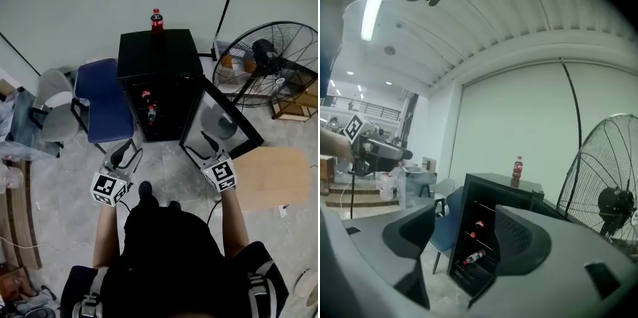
spatial distance the cola bottle at x=518, y=168 to pixel x=443, y=84: 226.7 centimeters
spatial distance pixel x=525, y=107 to pixel x=529, y=120: 18.3 centimeters
spatial distance pixel x=464, y=218 to pixel x=460, y=97: 188.1 centimeters
spatial distance pixel x=472, y=167 to pixel x=511, y=98: 105.2 centimeters
range to pixel x=443, y=84: 165.2 centimeters
pixel x=511, y=98 camera range: 107.3 centimeters
measured depth of the cola bottle at x=518, y=168: 61.7 centimeters
camera range to pixel x=529, y=120: 95.7 centimeters
